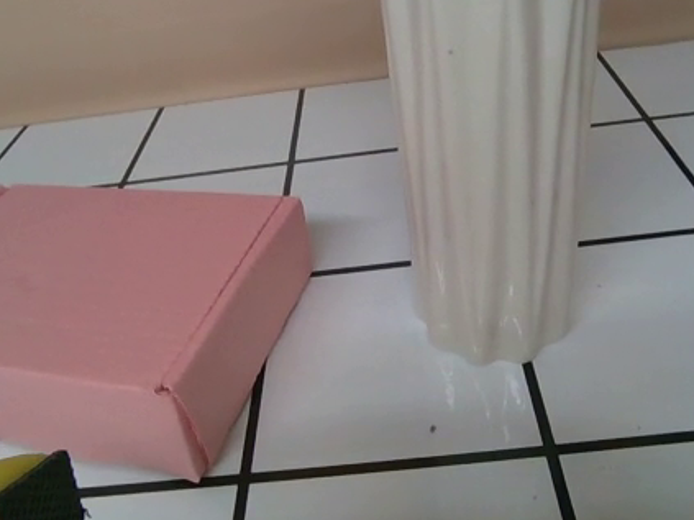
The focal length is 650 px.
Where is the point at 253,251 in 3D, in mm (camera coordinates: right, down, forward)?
(-34, -3, 241)

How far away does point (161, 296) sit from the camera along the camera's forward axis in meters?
0.227

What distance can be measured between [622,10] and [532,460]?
1.187 feet

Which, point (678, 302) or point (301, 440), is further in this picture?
point (678, 302)

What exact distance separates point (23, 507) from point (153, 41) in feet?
1.425

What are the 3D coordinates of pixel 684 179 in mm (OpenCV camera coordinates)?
(163, -39, 303)

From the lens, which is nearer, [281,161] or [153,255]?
[153,255]

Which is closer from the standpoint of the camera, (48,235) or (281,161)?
(48,235)

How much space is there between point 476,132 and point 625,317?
11.3 cm

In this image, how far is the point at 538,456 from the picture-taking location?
8.04 inches

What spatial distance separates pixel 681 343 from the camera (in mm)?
229

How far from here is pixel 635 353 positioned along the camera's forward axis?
229 mm

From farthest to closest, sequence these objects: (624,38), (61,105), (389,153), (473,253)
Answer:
(61,105), (624,38), (389,153), (473,253)

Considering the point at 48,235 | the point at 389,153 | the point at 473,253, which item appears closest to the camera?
the point at 473,253

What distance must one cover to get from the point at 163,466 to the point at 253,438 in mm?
31

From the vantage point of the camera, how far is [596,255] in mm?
272

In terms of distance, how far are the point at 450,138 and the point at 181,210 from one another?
0.131 m

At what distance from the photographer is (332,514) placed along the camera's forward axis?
201mm

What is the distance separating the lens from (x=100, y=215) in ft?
0.904

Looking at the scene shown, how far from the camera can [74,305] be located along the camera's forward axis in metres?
0.231

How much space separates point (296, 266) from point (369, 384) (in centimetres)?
6.2

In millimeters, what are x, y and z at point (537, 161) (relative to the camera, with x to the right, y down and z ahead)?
(54, -28, 181)

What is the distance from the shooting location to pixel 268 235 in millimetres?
248
